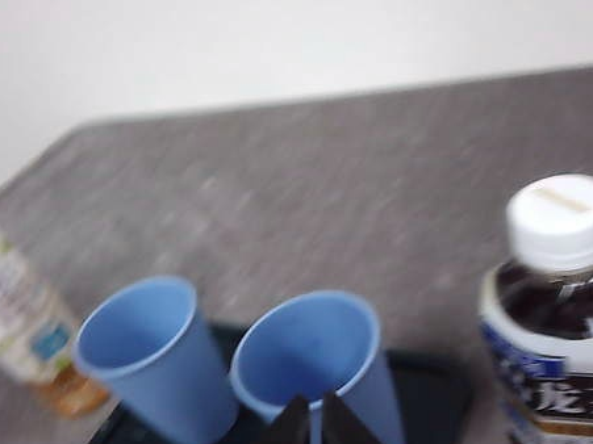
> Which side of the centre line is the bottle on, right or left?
right
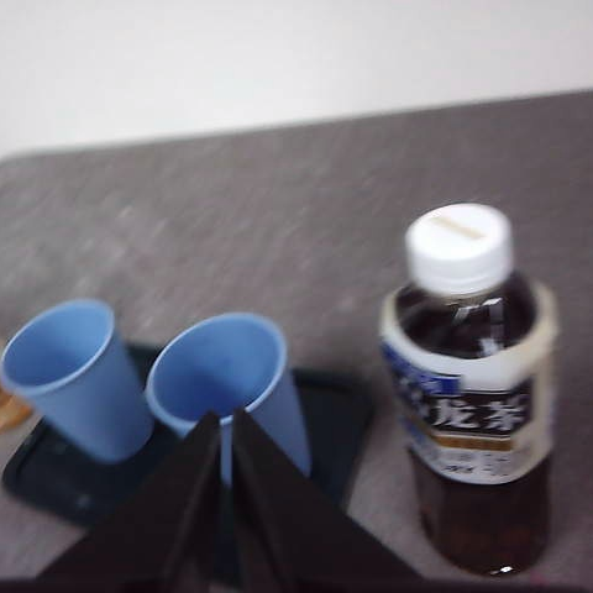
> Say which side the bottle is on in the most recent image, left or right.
right
